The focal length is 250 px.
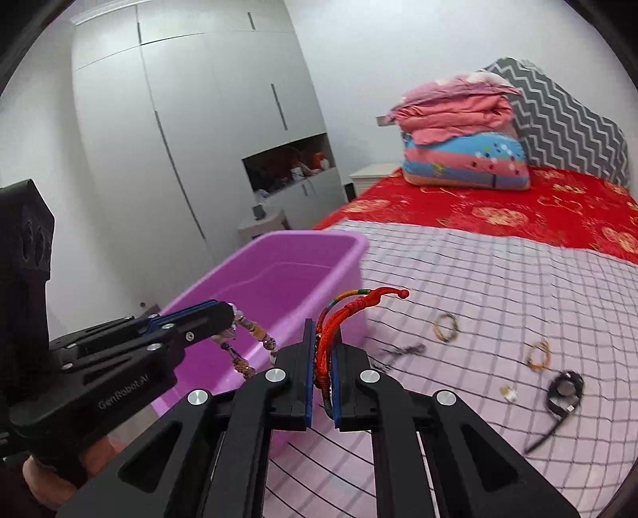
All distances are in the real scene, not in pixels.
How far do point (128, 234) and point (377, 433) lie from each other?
165.7 cm

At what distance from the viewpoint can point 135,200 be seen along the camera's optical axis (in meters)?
1.15

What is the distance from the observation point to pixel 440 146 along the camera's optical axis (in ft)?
2.94

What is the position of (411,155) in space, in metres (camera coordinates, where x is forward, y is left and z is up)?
(1.001, -0.424, 0.547)

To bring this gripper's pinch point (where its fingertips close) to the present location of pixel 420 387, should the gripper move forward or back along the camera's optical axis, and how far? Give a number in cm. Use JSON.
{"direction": "forward", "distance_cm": 19.2}

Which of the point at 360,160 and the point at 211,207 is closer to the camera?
the point at 211,207

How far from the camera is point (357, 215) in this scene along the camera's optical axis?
3.151ft

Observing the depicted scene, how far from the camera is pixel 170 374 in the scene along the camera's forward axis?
0.272 feet

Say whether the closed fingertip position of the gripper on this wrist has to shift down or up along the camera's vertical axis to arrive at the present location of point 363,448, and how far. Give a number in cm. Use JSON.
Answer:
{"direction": "down", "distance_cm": 20.3}

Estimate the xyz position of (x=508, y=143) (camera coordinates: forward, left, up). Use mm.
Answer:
(706, -804, 550)

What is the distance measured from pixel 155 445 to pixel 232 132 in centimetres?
189.7

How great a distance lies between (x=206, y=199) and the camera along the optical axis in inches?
58.99

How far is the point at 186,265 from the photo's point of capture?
4.908 ft

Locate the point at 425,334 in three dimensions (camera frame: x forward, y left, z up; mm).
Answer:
(400, -187, -112)

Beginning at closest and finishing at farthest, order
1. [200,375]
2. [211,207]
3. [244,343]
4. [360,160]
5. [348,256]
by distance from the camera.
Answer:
[348,256], [200,375], [244,343], [211,207], [360,160]

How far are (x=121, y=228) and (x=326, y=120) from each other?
203.2cm

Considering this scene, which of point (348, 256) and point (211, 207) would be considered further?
point (211, 207)

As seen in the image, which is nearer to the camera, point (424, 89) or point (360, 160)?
point (424, 89)

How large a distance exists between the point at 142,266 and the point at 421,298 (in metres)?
1.57

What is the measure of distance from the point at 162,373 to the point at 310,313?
0.18m

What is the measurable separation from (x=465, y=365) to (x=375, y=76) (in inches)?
85.75

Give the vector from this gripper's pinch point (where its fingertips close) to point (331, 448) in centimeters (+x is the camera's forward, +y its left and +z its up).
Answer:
(14.5, -1.3, -20.7)

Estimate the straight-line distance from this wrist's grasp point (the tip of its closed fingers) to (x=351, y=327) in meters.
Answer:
0.25

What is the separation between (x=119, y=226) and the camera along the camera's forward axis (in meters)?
1.11

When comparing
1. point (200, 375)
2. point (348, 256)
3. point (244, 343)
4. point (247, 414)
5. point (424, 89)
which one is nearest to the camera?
point (247, 414)

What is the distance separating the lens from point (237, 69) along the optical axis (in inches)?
52.95

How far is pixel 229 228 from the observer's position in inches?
65.91
